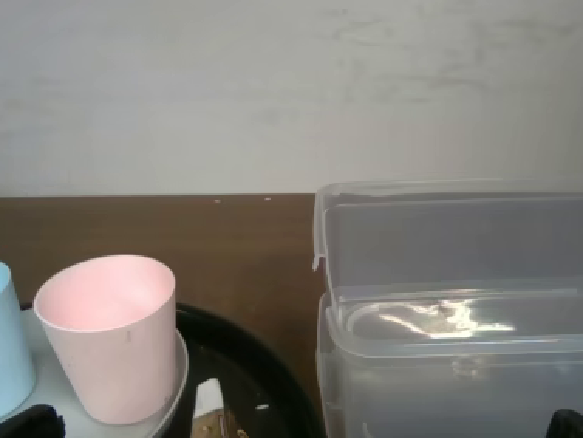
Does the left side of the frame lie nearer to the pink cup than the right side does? Yes.
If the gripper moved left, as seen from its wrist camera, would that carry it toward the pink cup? Yes.
